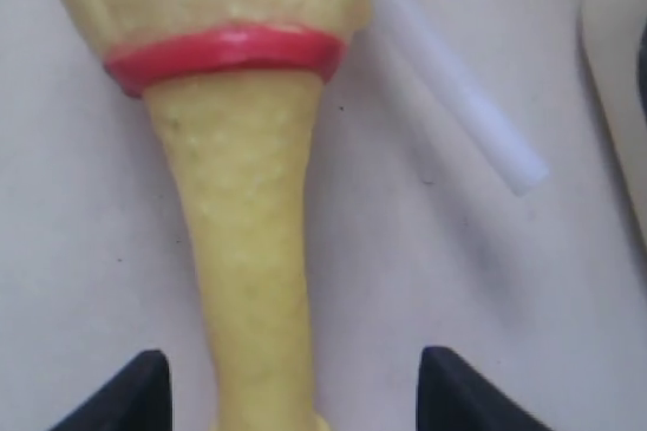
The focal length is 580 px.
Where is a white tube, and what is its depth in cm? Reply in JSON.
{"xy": [400, 20], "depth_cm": 19.3}
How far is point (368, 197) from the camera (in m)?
0.18
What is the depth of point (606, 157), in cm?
20.4
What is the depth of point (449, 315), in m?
0.19
